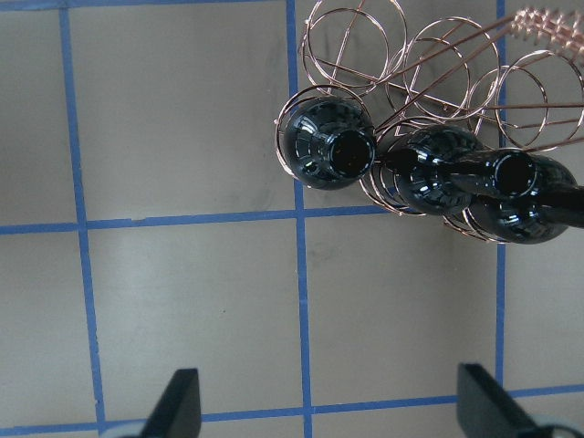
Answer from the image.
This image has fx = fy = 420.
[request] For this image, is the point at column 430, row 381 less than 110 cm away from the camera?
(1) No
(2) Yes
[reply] 2
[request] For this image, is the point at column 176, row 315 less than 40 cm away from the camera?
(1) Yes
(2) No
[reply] 2
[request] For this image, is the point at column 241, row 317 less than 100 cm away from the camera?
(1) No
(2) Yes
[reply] 2
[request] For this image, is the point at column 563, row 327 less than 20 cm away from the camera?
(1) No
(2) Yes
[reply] 1
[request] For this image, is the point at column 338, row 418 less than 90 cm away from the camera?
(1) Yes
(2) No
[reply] 1
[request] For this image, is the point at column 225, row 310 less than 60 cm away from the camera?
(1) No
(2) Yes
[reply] 2
